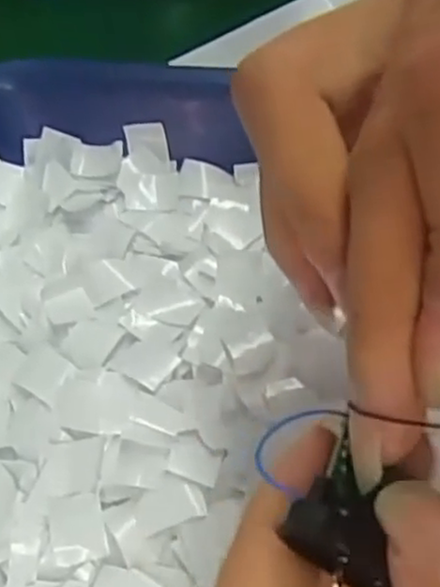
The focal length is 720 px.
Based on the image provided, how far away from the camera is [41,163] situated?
10.63 inches

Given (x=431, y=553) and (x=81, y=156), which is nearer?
(x=431, y=553)

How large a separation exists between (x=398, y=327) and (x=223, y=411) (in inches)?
4.22

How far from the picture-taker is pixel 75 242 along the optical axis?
25.5 centimetres

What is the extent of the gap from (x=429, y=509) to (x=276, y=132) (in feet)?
0.235

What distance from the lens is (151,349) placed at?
8.97 inches

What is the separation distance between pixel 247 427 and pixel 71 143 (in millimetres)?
128

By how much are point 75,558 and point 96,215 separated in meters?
0.120

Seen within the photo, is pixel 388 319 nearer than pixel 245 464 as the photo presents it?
Yes

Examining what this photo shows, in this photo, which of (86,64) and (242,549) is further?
(86,64)

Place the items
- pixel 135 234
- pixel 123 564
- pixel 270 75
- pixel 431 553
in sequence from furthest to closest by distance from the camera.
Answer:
pixel 135 234
pixel 123 564
pixel 270 75
pixel 431 553

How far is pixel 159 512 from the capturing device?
7.91 inches

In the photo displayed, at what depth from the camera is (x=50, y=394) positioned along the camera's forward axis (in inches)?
8.56

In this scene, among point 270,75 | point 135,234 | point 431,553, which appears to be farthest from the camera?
point 135,234

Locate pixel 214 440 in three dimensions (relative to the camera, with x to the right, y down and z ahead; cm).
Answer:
(-0.2, 4.3, 21.4)

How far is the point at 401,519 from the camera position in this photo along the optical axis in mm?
114

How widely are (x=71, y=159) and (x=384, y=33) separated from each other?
0.504 ft

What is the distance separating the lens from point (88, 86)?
261 mm

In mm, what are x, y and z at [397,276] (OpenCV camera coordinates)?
(29, -3, 119)

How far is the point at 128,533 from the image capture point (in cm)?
20.0

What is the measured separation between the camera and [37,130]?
270mm

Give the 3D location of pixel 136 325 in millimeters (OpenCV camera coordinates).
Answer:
(-28, 11, 235)

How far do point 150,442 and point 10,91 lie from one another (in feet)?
0.464
